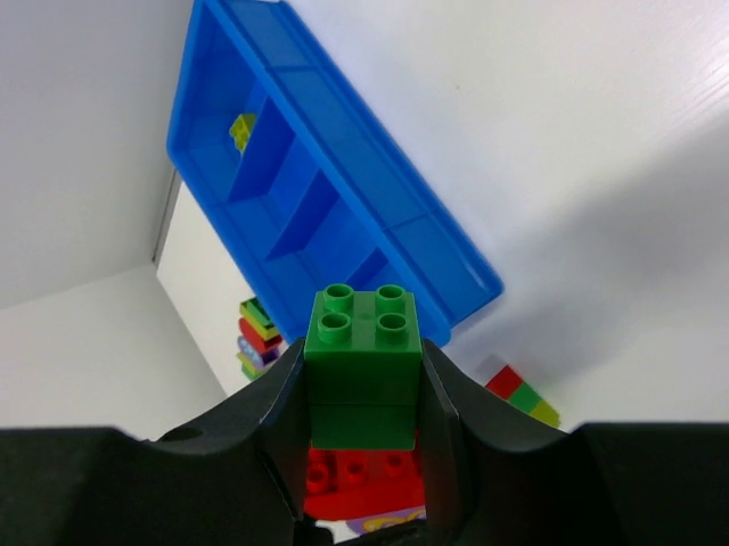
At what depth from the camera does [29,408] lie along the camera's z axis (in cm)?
78.0

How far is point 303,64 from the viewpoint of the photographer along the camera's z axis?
14.84 inches

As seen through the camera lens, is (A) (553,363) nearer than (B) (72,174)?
Yes

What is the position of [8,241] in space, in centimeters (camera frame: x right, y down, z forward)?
(-55.5, -5.6, 67.5)

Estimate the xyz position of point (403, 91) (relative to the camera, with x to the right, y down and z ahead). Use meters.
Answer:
(0.025, -0.150, 0.358)

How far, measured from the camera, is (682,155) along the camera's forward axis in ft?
0.81

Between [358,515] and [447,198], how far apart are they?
0.25m

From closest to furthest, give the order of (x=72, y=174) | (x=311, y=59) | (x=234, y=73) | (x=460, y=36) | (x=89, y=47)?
(x=460, y=36) → (x=311, y=59) → (x=234, y=73) → (x=89, y=47) → (x=72, y=174)

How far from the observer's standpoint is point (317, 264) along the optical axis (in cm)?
50.7

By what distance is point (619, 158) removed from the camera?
269 mm

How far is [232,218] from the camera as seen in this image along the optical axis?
483mm

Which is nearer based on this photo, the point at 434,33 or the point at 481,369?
the point at 434,33

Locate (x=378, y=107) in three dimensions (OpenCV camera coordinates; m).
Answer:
(0.005, -0.146, 0.381)

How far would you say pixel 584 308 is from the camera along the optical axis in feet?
1.04

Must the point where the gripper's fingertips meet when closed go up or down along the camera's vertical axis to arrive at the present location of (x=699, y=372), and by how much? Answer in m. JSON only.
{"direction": "down", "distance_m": 0.037}

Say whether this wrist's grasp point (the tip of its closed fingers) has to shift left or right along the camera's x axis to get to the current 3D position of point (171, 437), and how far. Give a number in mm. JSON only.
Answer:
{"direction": "left", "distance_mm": 29}

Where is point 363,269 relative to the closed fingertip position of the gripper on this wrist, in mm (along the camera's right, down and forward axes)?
(-5, -30, 247)

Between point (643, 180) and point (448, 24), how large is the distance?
6.68 inches

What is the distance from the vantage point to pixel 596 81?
264mm

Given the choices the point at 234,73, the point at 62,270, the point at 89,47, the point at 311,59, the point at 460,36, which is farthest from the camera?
the point at 62,270

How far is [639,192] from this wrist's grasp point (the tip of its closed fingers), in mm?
215

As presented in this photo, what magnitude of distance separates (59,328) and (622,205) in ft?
3.18

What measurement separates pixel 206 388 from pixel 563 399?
30.84 inches

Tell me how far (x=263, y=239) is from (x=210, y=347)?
0.43 metres

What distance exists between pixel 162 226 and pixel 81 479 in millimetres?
916

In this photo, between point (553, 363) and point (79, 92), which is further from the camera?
point (79, 92)

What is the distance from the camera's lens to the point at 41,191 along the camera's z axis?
63.0cm
